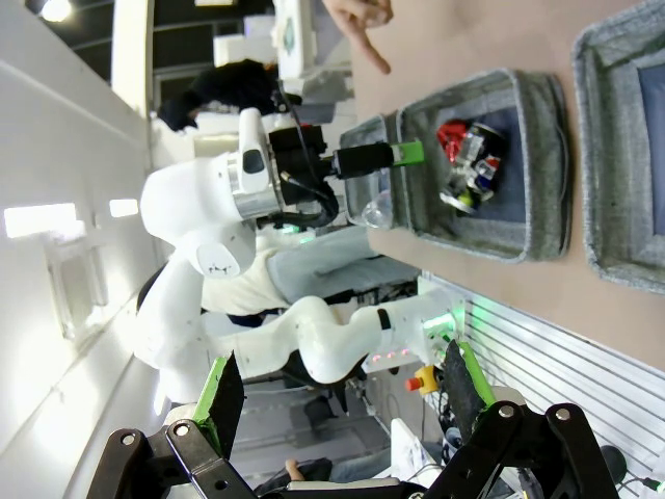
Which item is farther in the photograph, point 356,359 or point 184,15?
point 184,15

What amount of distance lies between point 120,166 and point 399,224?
4.299 metres

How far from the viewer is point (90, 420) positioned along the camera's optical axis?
7.250ft

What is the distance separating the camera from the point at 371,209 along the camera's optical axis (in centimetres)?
72.8

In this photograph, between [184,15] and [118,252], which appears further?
[184,15]

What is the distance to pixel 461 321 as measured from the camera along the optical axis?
0.885 metres

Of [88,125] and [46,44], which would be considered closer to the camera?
[46,44]

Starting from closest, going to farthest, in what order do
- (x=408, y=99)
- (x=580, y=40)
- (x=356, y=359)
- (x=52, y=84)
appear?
(x=580, y=40) < (x=408, y=99) < (x=356, y=359) < (x=52, y=84)

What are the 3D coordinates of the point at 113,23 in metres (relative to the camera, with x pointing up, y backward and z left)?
(3.708, -4.483, 3.439)

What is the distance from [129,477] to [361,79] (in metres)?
1.018

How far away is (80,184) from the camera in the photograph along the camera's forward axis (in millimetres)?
2806

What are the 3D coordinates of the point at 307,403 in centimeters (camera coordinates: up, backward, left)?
(-175.8, -432.1, 28.1)

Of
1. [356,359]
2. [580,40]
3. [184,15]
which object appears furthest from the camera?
[184,15]

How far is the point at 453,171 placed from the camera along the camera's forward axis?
20.26 inches

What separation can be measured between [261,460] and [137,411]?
1.405 m

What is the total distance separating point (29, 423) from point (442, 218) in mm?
2283

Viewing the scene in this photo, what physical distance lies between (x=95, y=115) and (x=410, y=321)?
12.420 feet

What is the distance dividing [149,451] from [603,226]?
37.1cm

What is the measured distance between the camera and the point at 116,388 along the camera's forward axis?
2.870 meters

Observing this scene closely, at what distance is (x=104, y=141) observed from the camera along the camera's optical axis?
3.437 m

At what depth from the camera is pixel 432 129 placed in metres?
0.602

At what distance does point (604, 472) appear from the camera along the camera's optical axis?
0.062 m

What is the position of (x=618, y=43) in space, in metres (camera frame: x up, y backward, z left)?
(0.184, -0.217, -0.249)
